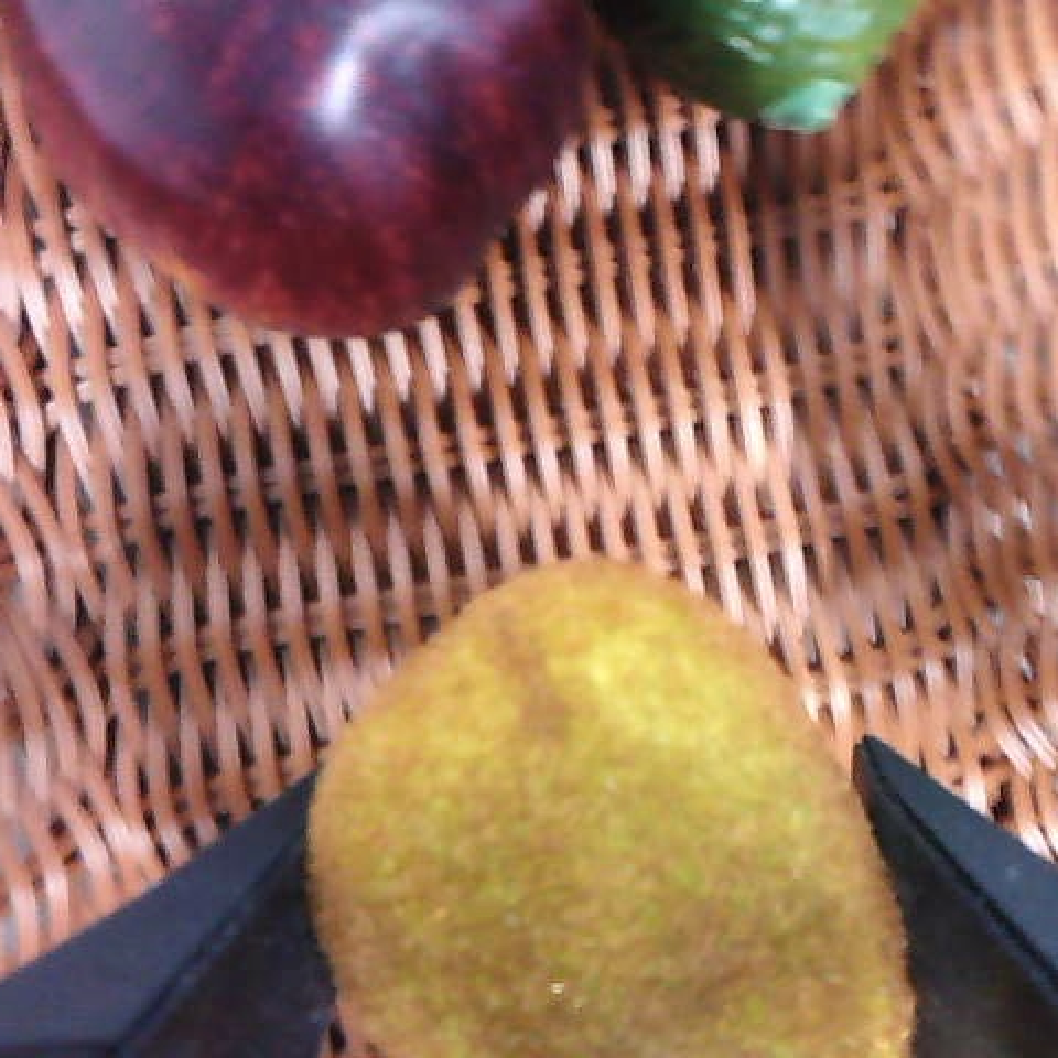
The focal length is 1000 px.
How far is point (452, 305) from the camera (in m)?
0.149
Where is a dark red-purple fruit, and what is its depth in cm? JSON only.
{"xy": [316, 133], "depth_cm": 9.7}
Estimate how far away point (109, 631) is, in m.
0.146
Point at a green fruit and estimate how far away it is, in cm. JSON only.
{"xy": [768, 45], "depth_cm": 11.5}
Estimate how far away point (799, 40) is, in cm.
11.4
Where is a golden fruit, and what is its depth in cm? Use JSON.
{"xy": [600, 836], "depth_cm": 8.1}
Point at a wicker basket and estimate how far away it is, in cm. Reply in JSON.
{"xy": [776, 439], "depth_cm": 15.1}
